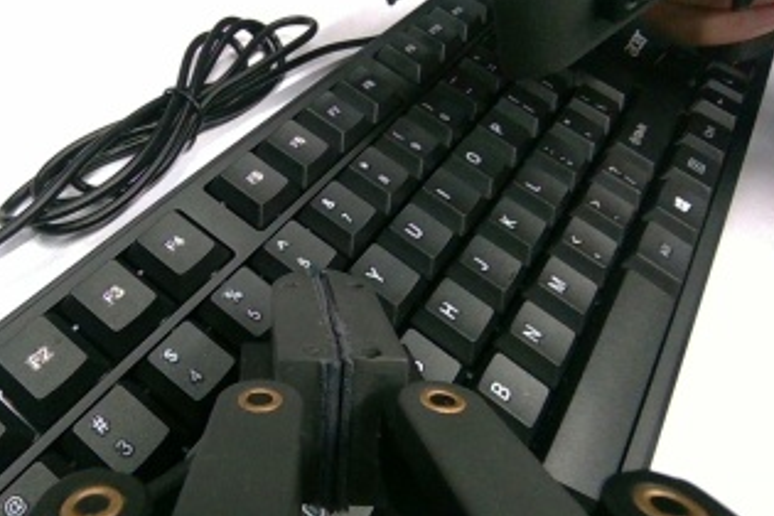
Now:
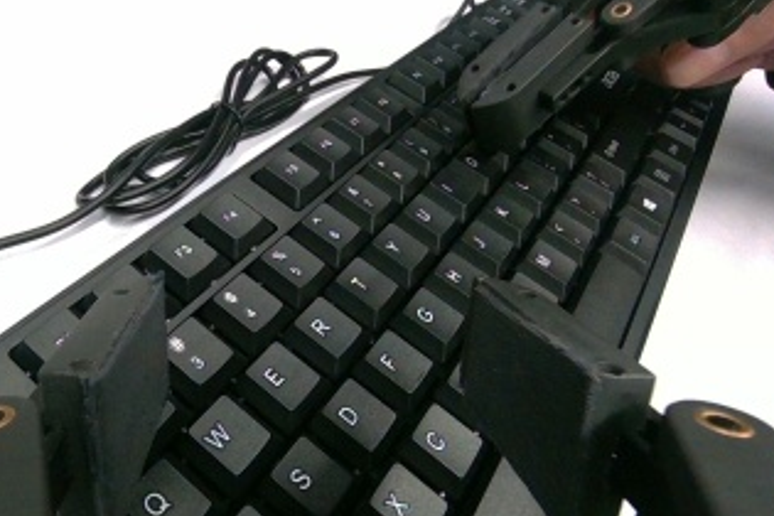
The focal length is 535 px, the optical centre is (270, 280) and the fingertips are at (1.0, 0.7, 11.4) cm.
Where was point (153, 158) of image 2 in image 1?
[93, 160]
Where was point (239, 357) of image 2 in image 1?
[179, 433]
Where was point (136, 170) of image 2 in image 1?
[71, 177]
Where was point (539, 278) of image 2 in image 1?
[550, 307]
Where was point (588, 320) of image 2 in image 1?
[609, 360]
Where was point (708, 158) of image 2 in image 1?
[748, 142]
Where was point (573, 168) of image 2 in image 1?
[593, 161]
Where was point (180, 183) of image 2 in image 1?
[125, 191]
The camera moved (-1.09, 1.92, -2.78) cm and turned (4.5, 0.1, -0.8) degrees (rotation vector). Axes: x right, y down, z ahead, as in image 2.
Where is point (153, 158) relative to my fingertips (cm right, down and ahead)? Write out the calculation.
Same point in image 1: (93, 160)
Lens distortion: small
Corrected for the turn = (93, 160) rotated by (-4.5, -0.1, 0.8) degrees = (96, 201)
Disparity in x = 96 − 153 = -57 px
Pixels from centre = 96 − 270 = -174 px
Depth = (focal length × move right − pixels from centre × move ahead) / disparity = (535 × (-1.09) − (-174) × (-2.78)) / (-57) = (-583.15 − 483.72) / (-57) = -1066.87 / (-57) = 18.7 cm
Right of the camera = (x − centre x) × depth / focal length = (153 − 270) × 18.7 / 535 = -4.1 cm
Down from the camera = (y − centre y) × depth / focal length = (158 − 280) × 18.7 / 535 = -4.3 cm
Offset = (right, down, depth) − fingertips = (-4.1, -4.3, 18.7) − (1.0, 0.7, 11.4) = (-5.1, -5.0, 7.3) cm
Between the fingers? no
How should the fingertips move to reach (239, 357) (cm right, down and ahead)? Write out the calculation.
Same point in image 1: (179, 433)
Lens distortion: small
Corrected for the turn = (179, 433) rotated by (-4.5, -0.1, 0.8) degrees = (173, 478)
Disparity in y = 478 − 357 = 121 px
Pixels from centre = 478 − 280 = 198 px
Depth = (focal length × move down − pixels from centre × move ahead) / disparity = (535 × 1.92 − 198 × (-2.78)) / 121 = (1027.2 − (-550.44)) / 121 = 1577.64 / 121 = 13.0 cm
Right of the camera = (x − centre x) × depth / focal length = (239 − 270) × 13.0 / 535 = -0.8 cm
Down from the camera = (y − centre y) × depth / focal length = (357 − 280) × 13.0 / 535 = 1.9 cm
Offset = (right, down, depth) − fingertips = (-0.8, 1.9, 13.0) − (1.0, 0.7, 11.4) = (-1.8, 1.2, 1.6) cm
Between the fingers? maybe
